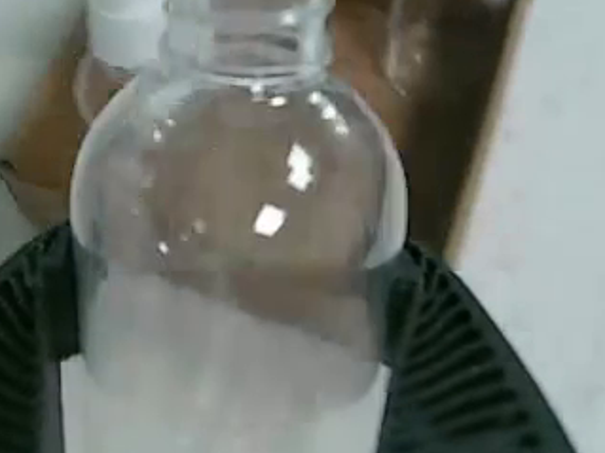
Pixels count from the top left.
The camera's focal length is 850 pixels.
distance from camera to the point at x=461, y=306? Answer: about 4.5in
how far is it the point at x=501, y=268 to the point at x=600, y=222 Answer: about 1.8in
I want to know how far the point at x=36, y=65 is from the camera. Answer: about 14.6in
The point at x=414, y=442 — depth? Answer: about 3.8in
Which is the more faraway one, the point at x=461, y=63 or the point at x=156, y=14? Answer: the point at x=461, y=63
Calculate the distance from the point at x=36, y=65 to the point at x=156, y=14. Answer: about 6.7in
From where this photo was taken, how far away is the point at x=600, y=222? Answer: about 13.8in
